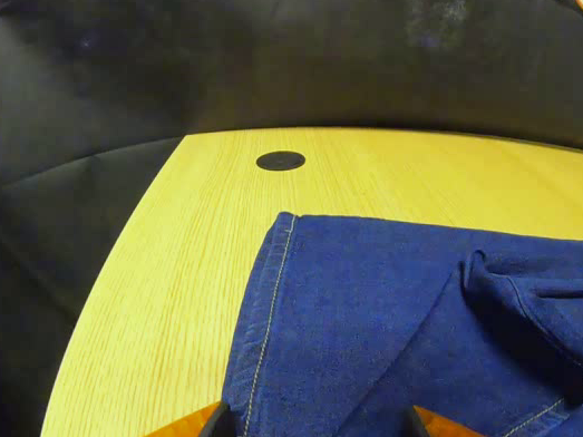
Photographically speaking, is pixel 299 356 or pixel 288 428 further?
pixel 299 356

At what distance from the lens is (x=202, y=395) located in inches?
6.04

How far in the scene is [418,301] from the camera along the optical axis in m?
0.199

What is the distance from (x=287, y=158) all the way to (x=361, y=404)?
0.321m

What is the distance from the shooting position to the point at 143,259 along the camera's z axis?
0.255 m

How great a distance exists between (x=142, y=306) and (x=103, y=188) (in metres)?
0.369

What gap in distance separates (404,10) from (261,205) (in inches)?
13.83

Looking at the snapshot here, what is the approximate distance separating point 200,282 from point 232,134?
12.57 inches

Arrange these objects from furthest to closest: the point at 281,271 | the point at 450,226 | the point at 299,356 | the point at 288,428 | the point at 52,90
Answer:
1. the point at 52,90
2. the point at 450,226
3. the point at 281,271
4. the point at 299,356
5. the point at 288,428

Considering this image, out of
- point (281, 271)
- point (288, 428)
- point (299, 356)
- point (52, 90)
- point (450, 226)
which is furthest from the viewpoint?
point (52, 90)

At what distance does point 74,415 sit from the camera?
13.6 centimetres

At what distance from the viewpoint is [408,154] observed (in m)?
0.422

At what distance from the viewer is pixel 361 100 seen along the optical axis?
1.544 feet

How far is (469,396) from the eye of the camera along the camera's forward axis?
0.446 ft

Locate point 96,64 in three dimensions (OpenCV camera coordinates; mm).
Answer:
(-272, -256, 401)

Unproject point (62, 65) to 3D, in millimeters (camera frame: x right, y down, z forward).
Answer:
(-325, -265, 387)

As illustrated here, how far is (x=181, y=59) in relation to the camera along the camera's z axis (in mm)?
420

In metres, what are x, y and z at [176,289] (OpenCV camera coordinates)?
(-0.077, 0.051, 0.224)

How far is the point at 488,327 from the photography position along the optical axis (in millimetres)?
171

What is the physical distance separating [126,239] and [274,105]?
0.299 meters

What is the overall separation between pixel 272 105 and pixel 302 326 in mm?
381

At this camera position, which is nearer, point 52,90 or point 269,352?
point 269,352

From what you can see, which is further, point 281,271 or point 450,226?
point 450,226
